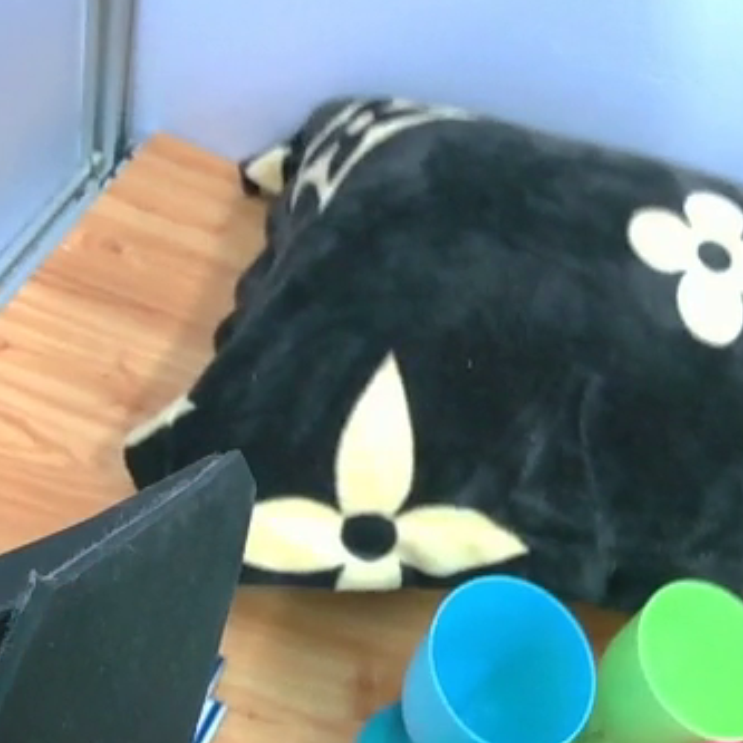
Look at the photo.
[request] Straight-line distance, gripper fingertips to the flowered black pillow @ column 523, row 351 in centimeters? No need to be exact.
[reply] 32cm
